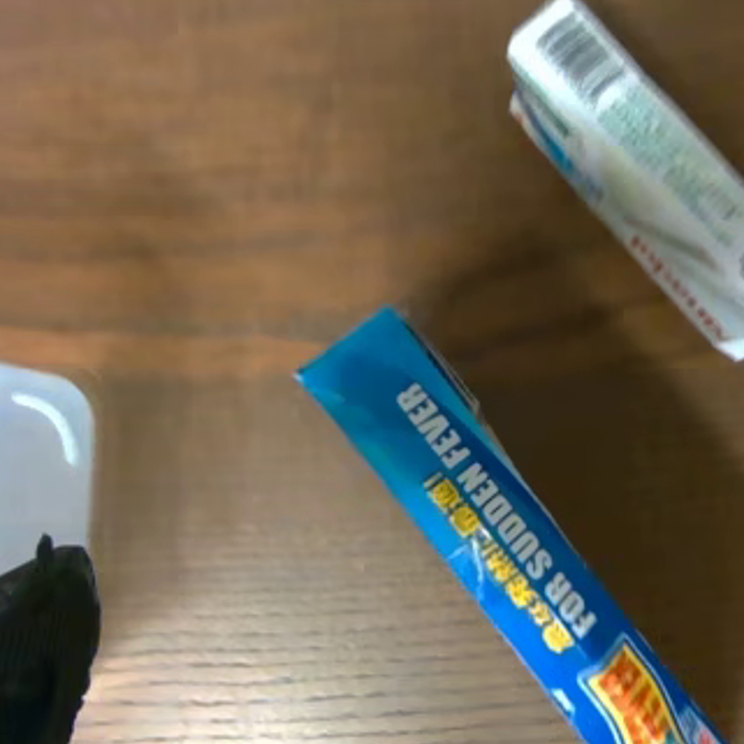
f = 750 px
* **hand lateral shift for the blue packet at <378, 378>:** Left 1.8 centimeters
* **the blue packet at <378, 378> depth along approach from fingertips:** 6.4 centimeters
